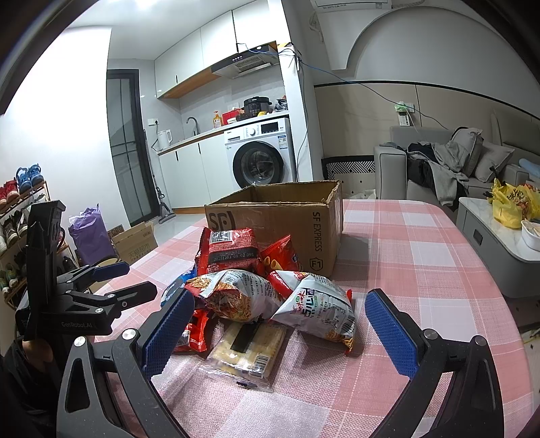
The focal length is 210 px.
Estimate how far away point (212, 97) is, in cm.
236.2
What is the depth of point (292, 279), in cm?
20.5
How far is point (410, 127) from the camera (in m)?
1.634
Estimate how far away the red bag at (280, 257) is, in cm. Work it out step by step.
True size ≈ 4.2 cm
Opposite edges: (264, 264), (295, 252)
Apparent size = sqrt((295 - 264)^2 + (264 - 252)^2) = 33 px
Distance from the camera = focal length * true size / apparent size = 210 * 4.2 / 33 = 26.7 cm
